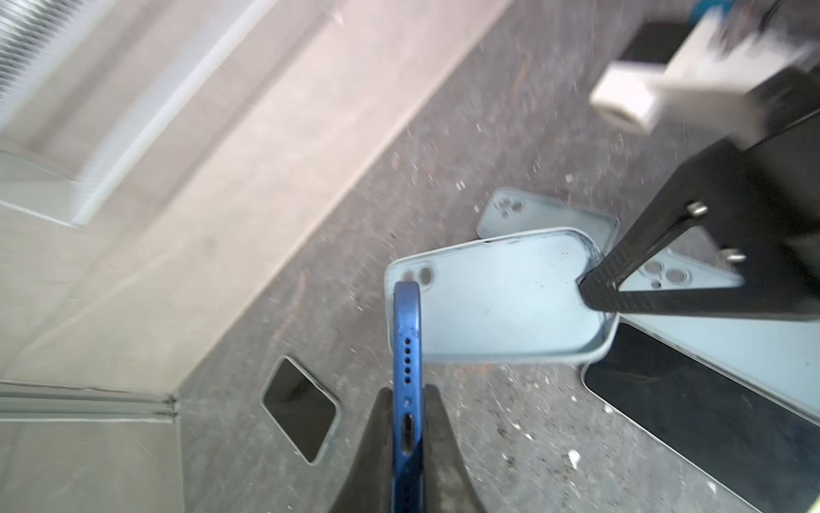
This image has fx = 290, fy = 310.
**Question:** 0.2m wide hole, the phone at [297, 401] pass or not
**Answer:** yes

